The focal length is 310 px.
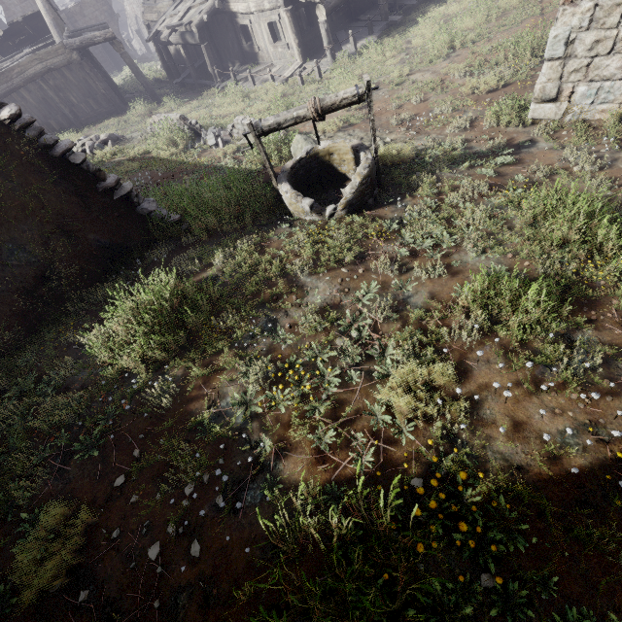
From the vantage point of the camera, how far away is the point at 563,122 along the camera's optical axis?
6.57m

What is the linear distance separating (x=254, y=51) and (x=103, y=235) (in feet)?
58.8

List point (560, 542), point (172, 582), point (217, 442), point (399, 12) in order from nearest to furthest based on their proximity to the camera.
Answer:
1. point (560, 542)
2. point (172, 582)
3. point (217, 442)
4. point (399, 12)

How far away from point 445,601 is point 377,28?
877 inches

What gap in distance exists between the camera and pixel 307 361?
3.98 meters

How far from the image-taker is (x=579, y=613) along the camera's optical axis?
202 centimetres

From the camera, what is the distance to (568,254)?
4.23 meters

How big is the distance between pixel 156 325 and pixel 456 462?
4.01 m

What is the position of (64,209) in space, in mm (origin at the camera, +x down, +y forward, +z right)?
(-1759, 5387, -4267)

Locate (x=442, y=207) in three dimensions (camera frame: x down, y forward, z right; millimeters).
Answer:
(-1871, 5621, 2380)

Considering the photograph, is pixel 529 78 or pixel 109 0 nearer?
pixel 529 78

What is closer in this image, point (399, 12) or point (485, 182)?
point (485, 182)

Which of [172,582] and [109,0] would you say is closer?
[172,582]

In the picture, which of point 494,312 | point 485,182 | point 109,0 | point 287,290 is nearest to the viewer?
point 494,312

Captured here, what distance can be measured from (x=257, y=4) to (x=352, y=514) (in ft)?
70.4

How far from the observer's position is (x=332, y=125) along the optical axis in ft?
32.2

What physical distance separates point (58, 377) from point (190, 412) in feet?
7.44

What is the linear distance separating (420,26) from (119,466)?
1999cm

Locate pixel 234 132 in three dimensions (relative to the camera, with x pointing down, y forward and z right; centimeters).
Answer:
(-625, 1090, -267)

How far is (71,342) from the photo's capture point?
491cm

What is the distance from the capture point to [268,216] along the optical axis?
6.66 m

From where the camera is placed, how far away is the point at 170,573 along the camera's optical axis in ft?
8.82

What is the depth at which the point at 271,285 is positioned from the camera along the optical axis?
5086 millimetres
